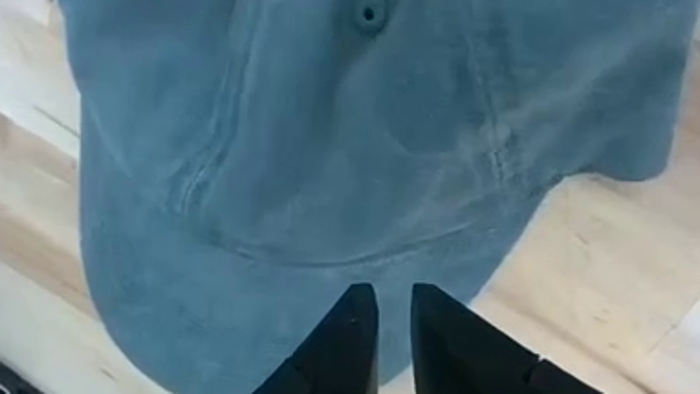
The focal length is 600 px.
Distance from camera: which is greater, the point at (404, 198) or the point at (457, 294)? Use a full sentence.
Of the point at (404, 198) and the point at (457, 294), the one farther from the camera is the point at (457, 294).
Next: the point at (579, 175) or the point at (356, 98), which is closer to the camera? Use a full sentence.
The point at (579, 175) and the point at (356, 98) differ in depth, and the closer of them is the point at (356, 98).
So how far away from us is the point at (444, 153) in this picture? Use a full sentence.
In camera coordinates, the point at (444, 153) has a depth of 0.134 m.
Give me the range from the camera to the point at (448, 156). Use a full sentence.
The z-distance from the camera to the point at (448, 156) is 0.135 m.
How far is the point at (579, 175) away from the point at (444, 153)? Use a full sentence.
The 3D distance between the point at (579, 175) and the point at (444, 153) comes to 0.059 m.
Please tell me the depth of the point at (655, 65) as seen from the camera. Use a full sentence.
Measured from the camera, the point at (655, 65) is 0.128 m away.
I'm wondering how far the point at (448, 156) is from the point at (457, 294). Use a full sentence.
The straight-line distance between the point at (457, 294) and the point at (448, 156) is 0.063 m.
